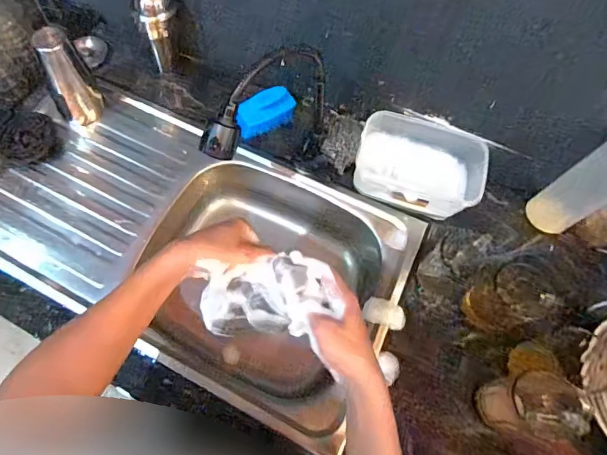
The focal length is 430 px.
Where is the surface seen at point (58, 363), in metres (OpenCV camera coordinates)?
(-0.224, 0.125, 0.373)

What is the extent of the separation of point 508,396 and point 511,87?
1.480 feet

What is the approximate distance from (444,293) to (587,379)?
200 millimetres

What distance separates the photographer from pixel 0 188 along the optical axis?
689 mm

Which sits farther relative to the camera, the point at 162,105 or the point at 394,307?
the point at 162,105

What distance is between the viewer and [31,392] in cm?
35.9

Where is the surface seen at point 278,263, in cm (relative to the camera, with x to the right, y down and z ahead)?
(-3.1, 3.9, 47.9)

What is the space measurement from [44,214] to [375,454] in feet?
2.065

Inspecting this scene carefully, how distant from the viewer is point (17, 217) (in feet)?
2.252

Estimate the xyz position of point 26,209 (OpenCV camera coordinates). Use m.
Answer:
(-0.486, -0.031, 0.692)

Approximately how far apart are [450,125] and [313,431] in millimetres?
534

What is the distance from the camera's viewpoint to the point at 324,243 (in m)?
0.853

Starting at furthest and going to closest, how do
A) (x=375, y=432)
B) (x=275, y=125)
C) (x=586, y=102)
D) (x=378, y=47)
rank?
(x=275, y=125) > (x=378, y=47) > (x=586, y=102) > (x=375, y=432)

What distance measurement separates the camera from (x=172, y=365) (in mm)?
639

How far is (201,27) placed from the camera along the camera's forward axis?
83.0 centimetres

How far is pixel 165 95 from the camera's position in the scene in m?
0.879

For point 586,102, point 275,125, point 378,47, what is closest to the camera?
point 586,102

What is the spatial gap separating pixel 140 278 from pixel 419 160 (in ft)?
1.801

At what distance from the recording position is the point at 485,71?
0.707 metres

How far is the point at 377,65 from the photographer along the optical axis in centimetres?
75.3

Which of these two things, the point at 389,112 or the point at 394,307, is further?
the point at 389,112

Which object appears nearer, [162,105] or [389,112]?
[389,112]

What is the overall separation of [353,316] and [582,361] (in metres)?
0.392
